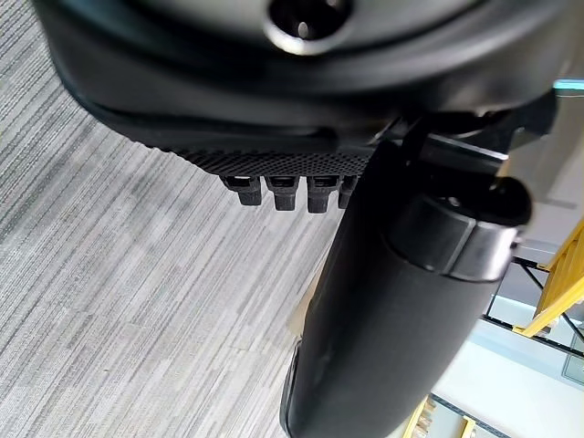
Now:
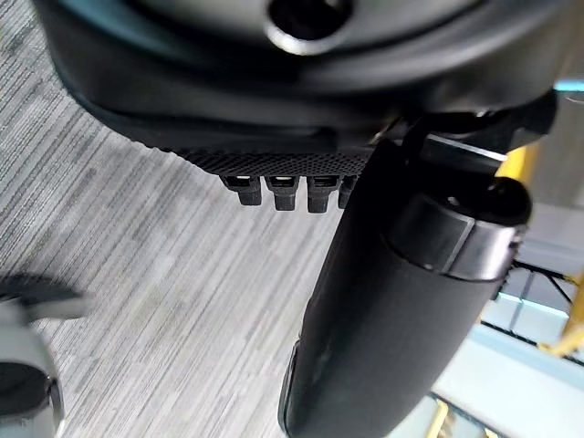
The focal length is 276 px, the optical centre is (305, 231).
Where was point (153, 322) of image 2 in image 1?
[148, 283]
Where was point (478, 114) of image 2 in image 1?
on the gripper
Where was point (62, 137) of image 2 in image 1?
hidden
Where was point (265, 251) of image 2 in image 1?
[259, 223]
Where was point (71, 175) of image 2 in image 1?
[75, 120]
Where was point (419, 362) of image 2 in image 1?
on the gripper
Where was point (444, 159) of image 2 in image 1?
on the gripper
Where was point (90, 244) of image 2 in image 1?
[90, 193]
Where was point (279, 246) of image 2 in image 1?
[272, 221]
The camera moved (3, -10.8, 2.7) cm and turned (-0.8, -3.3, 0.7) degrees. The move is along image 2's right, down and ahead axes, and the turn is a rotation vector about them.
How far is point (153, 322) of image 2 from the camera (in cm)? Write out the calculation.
In image 1: (148, 283)
Lens distortion: small
Without the rotation = (148, 283) rotated by (0.8, 3.3, -0.7) degrees = (169, 279)
Disparity in y = 279 - 322 = -43 px
Pixels from centre = 279 - 231 = 48 px
Depth = (focal length * move down - pixels from centre * move ahead) / disparity = (276 * (-10.8) - 48 * 2.7) / (-43) = (-2980.8 - 129.6) / (-43) = -3110.4 / (-43) = 72.3 cm
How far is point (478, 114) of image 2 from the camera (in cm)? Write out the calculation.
In image 1: it moves with the camera, so can't triangulate
Depth by eye: about 5.2 cm
